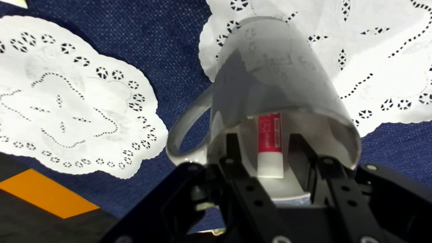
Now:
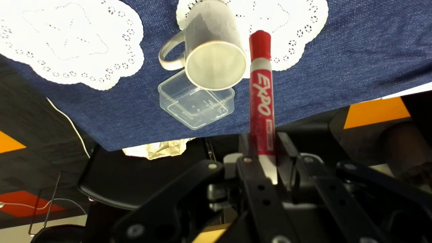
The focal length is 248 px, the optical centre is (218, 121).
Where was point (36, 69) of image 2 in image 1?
[44, 162]
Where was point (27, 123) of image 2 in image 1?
hidden
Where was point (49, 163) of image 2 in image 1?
hidden
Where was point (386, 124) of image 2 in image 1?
out of view
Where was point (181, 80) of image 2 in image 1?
hidden
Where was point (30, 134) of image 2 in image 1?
hidden
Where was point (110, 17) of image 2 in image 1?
[105, 83]
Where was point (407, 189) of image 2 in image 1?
on the gripper
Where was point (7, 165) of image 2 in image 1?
[97, 221]
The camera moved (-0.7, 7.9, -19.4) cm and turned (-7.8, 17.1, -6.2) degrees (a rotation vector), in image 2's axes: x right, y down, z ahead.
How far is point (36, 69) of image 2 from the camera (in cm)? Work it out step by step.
Match in image 1: (44, 162)
Lens distortion: small
Corrected for the turn = (44, 162) rotated by (7.8, -17.1, 6.2) degrees = (-101, 106)
Disparity in x = -101 - 36 = -137 px
Pixels from centre = -101 - 218 = -319 px
Depth = (focal length × move right - pixels from centre × move ahead) / disparity = (248 × (-0.7) - (-319) × (-19.4)) / (-137) = (-173.6 - 6188.6) / (-137) = -6362.2 / (-137) = 46.4 cm
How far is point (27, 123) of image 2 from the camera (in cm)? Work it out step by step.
Match in image 1: hidden, so can't triangulate
Depth by eye ≈ 163.4 cm
